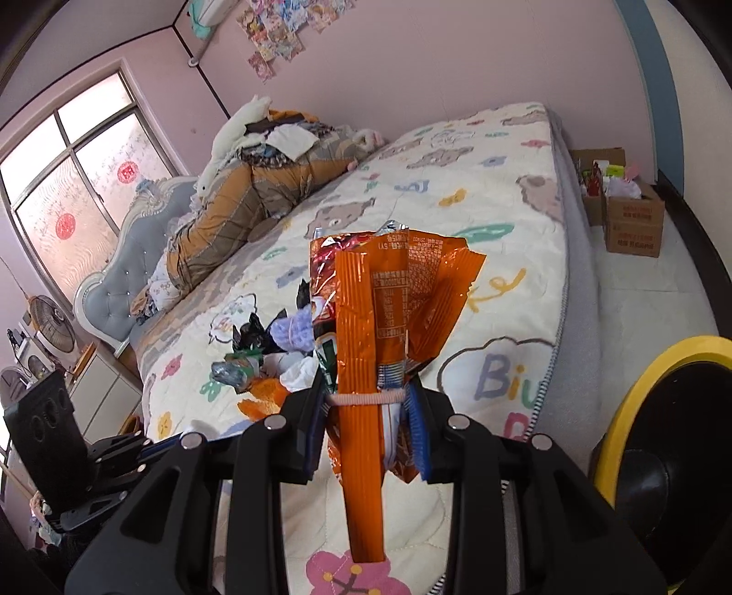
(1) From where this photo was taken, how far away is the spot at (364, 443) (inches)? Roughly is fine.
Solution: 4 inches from the camera.
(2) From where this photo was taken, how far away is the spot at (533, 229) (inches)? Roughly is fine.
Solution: 14 inches from the camera.
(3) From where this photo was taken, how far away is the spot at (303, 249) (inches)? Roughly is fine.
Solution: 29 inches from the camera.
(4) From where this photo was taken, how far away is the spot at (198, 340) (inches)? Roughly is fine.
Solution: 23 inches from the camera.
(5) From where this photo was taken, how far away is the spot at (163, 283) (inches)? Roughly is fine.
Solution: 44 inches from the camera.
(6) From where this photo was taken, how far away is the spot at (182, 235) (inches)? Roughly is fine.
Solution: 46 inches from the camera.
